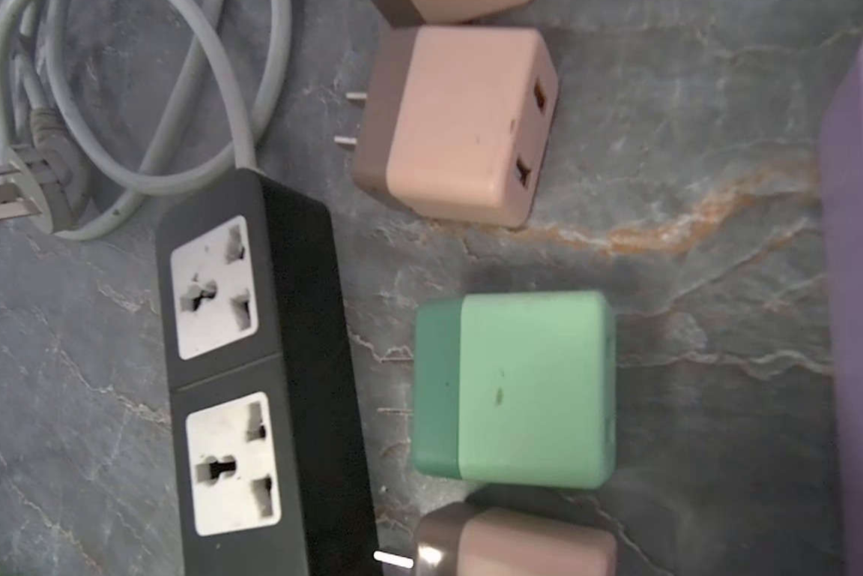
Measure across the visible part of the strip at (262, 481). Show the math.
True size ≈ 5.8 cm
Opposite edges: (175, 492), (368, 470)
Size in pixels = √((368 − 175)² + (492 − 470)²) = 194 px
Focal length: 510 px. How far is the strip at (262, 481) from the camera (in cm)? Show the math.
Distance = focal length × true size / size in pixels = 510 × 5.8 / 194 = 15.2 cm
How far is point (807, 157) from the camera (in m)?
0.113
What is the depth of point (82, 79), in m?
0.251
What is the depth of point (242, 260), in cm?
14.7
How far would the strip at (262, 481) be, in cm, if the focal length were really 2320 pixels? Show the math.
Distance = focal length × true size / size in pixels = 2320 × 5.8 / 194 = 69.4 cm
